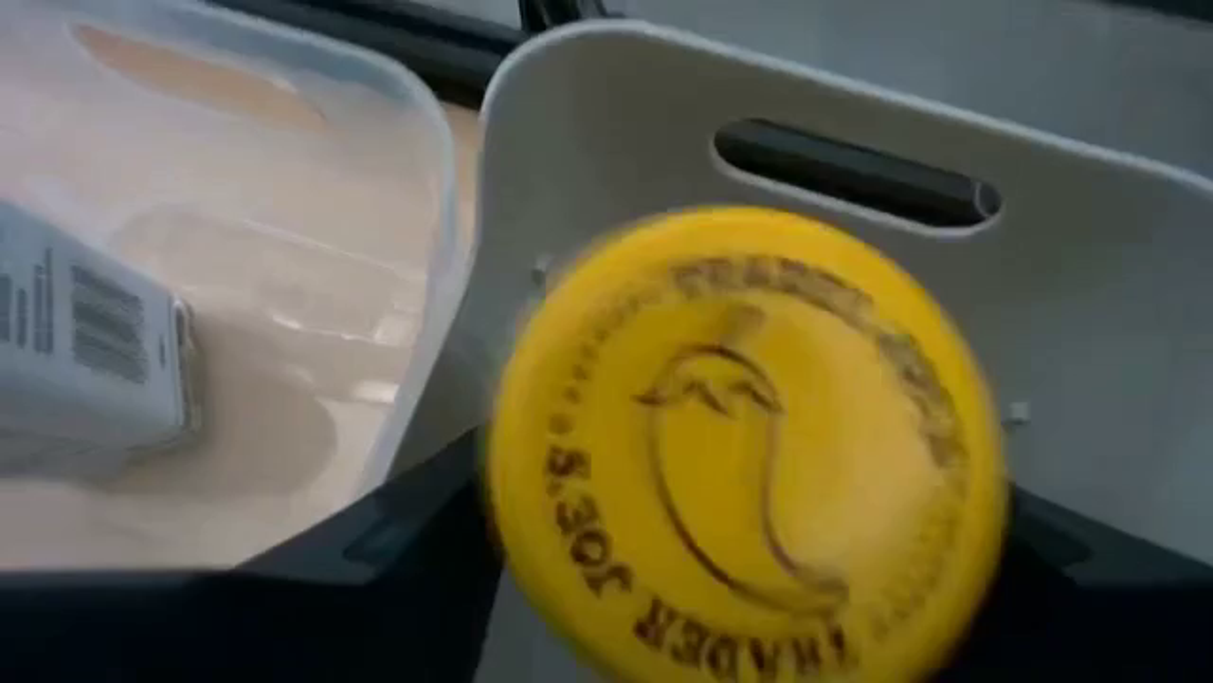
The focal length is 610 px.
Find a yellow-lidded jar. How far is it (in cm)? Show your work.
Position in the image: (747, 482)
Edges: (489, 444), (999, 444)
Apparent size = 999 - 489 = 510 px
True size ≈ 5.5 cm
Depth = focal length × true size / apparent size = 610 × 5.5 / 510 = 6.6 cm
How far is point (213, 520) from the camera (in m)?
0.17
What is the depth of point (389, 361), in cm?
18.1
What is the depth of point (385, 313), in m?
0.18
